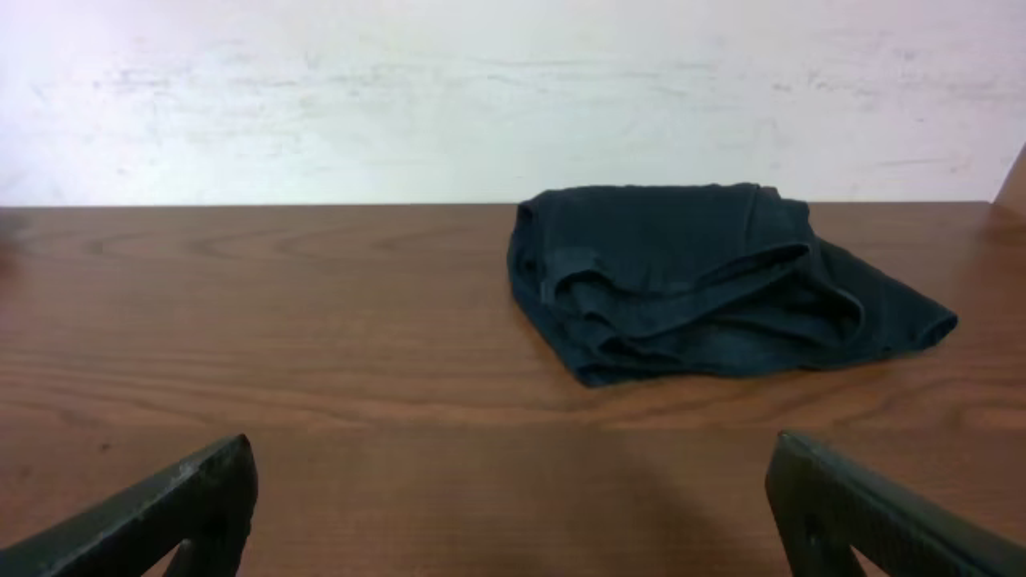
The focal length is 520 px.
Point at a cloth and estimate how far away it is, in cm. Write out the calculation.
Position in the image: (678, 279)
Opposite edges: (513, 291), (873, 268)
Span in pixels = √((873 − 513)² + (291 − 268)²) = 361 px
True span ≈ 28.7 cm
Distance from the camera = focal length × true span / span in pixels = 520 × 28.7 / 361 = 41.3 cm
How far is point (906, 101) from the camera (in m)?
0.546
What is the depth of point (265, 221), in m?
0.578
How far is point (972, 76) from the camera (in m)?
0.533
